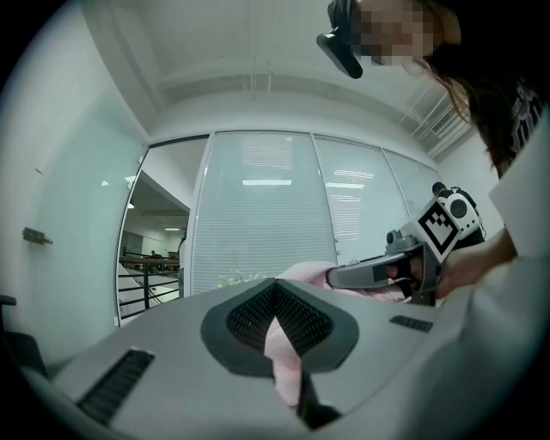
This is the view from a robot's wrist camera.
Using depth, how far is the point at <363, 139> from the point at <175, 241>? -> 628.5 cm
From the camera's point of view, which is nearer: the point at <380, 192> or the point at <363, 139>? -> The point at <380, 192>
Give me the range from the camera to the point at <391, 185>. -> 122.1 cm
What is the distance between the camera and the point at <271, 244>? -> 93.2 cm
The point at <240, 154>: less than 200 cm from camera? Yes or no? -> Yes
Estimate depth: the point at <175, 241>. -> 437.5 cm
